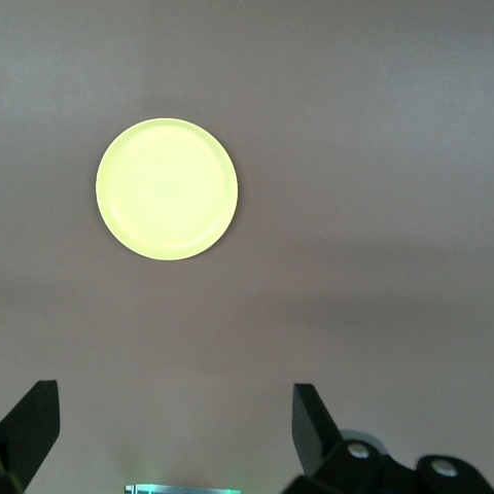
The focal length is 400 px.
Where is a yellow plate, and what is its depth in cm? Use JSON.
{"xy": [166, 177], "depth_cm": 52.5}
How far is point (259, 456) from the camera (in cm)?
60.4
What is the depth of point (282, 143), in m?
0.52
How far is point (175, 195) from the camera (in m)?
0.53
